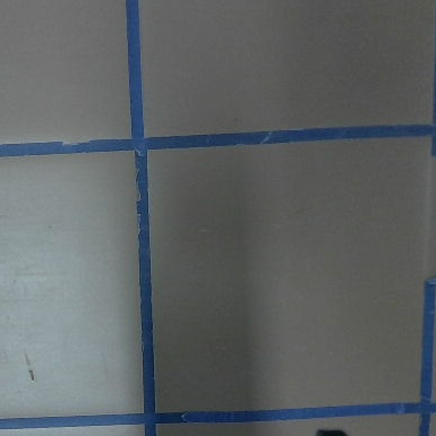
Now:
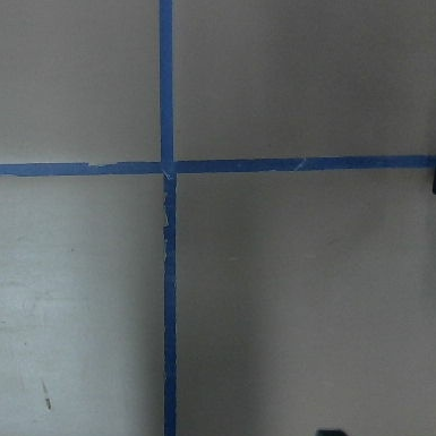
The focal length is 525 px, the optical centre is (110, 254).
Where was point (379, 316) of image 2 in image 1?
[347, 282]
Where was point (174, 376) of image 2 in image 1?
[152, 345]
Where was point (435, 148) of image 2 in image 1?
[396, 118]
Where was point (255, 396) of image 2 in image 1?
[230, 363]
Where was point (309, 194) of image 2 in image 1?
[276, 166]
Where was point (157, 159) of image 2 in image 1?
[129, 136]
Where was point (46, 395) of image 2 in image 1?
[30, 367]
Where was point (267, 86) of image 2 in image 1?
[232, 62]
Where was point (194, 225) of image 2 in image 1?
[166, 199]
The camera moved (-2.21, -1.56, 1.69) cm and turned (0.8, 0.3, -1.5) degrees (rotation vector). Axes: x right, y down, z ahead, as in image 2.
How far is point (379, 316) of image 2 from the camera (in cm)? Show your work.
In image 1: (347, 282)
Lens distortion: small
Without the rotation = (347, 282) rotated by (-0.8, -0.3, 1.5) degrees = (343, 295)
Disparity in x = 343 - 379 = -36 px
Pixels from centre = 343 - 110 = 233 px
Depth = (focal length · move right - pixels from centre · move ahead) / disparity = (525 · (-2.21) - 233 · 1.69) / (-36) = (-1160.25 - 393.77) / (-36) = -1554.02 / (-36) = 43.2 cm
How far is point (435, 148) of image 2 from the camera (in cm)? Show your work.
In image 1: (396, 118)
Lens distortion: small
Without the rotation = (396, 118) rotated by (-0.8, -0.3, 1.5) degrees = (395, 134)
Disparity in x = 395 - 435 = -40 px
Pixels from centre = 395 - 110 = 285 px
Depth = (focal length · move right - pixels from centre · move ahead) / disparity = (525 · (-2.21) - 285 · 1.69) / (-40) = (-1160.25 - 481.65) / (-40) = -1641.9 / (-40) = 41.0 cm
